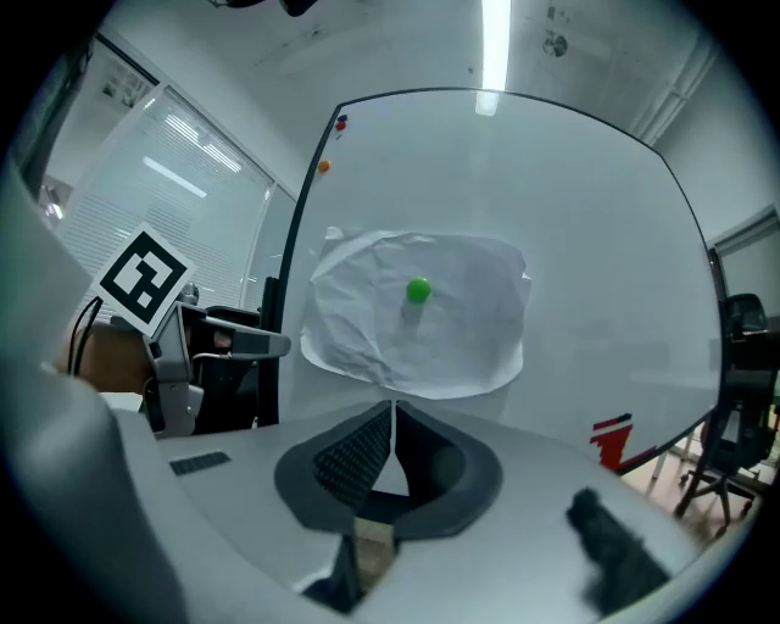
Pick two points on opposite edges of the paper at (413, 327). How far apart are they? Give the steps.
Physical size ≈ 21.0 cm
Opposite edges: (407, 393), (423, 234)
Apparent size = √((423 − 407)² + (393 − 234)²) = 160 px
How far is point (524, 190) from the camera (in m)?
0.22
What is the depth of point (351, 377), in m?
0.23
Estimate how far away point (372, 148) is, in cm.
29.5
